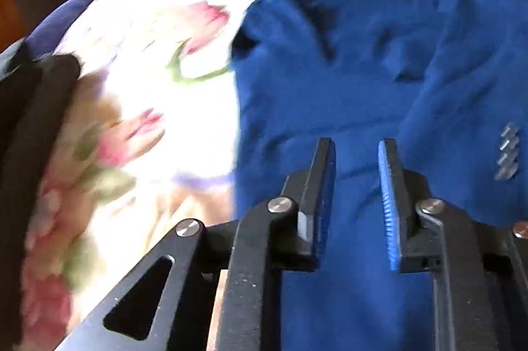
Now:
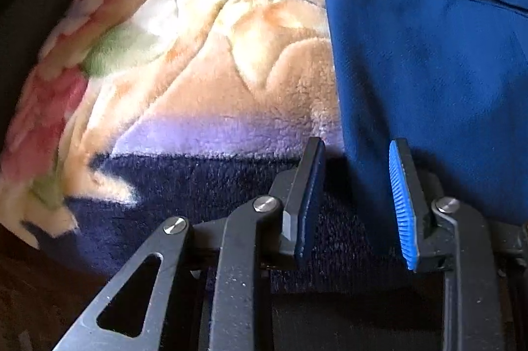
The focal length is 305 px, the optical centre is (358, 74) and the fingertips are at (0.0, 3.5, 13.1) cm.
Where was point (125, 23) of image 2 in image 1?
[83, 237]
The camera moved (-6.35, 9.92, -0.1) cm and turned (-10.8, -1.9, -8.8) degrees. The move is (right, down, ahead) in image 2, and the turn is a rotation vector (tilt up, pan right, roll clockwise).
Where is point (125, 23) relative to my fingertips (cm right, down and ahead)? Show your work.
Same point in image 1: (83, 237)
Lens distortion: too large to triangulate
Depth ≈ 15.6 cm
Right of the camera ≈ -15.5 cm
Down from the camera ≈ -3.4 cm
Offset = (right, down, depth) − fingertips = (-15.5, -3.4, 15.6) − (0.0, 3.5, 13.1) = (-15.5, -6.9, 2.5) cm
If I closed now, would that point be between the fingertips? no
